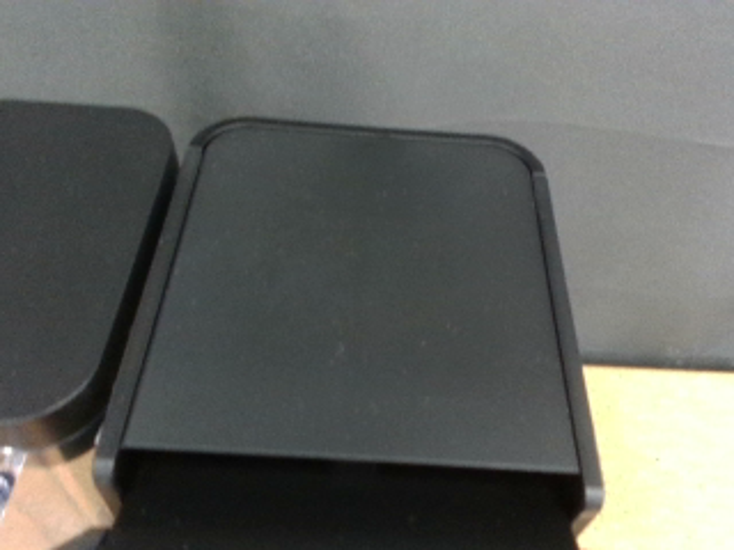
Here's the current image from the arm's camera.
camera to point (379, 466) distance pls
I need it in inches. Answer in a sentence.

Relative to the camera, point (379, 466) sits at a depth of 6.6 in.

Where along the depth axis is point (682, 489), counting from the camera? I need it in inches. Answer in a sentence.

The camera is separated from point (682, 489) by 19.7 in.

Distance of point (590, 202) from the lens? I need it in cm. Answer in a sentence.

In this image, the depth of point (590, 202) is roughly 47.5 cm.

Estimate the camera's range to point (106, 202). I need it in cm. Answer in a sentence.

Point (106, 202) sits 21.4 cm from the camera.

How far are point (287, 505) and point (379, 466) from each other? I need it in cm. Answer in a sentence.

The segment joining point (287, 505) and point (379, 466) has a length of 2.3 cm.

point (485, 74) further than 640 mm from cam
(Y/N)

N.

